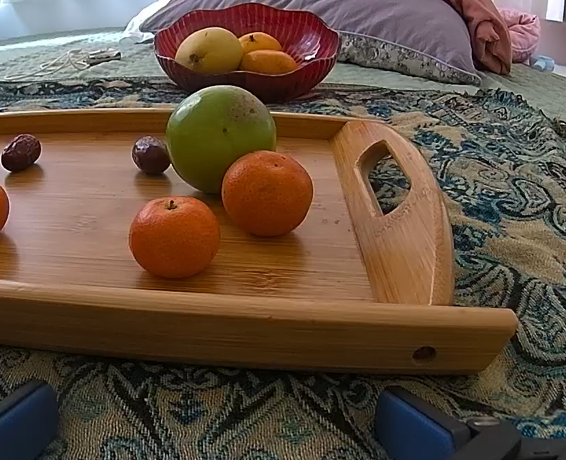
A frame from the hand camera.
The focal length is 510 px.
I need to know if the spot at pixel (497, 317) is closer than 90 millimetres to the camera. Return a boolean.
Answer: False
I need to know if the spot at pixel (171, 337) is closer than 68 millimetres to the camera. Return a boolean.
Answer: False
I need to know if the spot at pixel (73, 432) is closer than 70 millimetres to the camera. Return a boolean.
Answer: False
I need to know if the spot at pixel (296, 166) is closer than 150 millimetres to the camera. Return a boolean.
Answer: False
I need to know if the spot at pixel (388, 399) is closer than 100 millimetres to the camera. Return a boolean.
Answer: False
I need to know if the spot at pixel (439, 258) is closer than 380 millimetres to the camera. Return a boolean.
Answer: True
